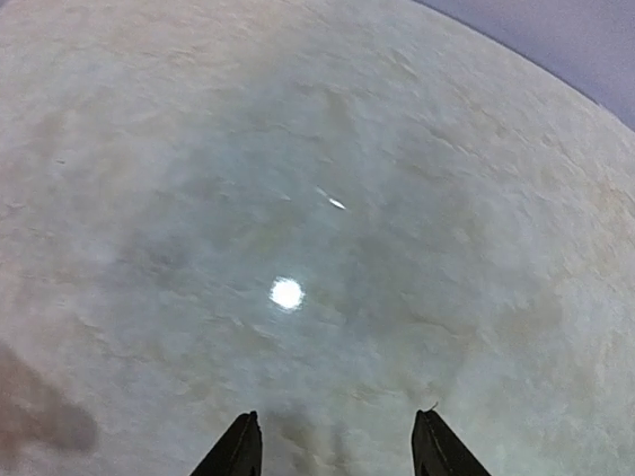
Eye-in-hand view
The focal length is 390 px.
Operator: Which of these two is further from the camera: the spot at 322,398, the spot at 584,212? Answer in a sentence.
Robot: In this photo, of the spot at 322,398 and the spot at 584,212, the more distant one is the spot at 584,212.
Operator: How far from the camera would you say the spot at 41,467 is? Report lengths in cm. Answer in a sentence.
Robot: The spot at 41,467 has a depth from the camera of 22.8 centimetres.
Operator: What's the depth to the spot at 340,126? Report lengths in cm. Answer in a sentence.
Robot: The camera sees the spot at 340,126 at a depth of 34.3 centimetres.
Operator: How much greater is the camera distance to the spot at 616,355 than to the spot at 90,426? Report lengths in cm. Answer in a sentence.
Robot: Seen from the camera, the spot at 616,355 lies further off than the spot at 90,426 by about 5.4 centimetres.
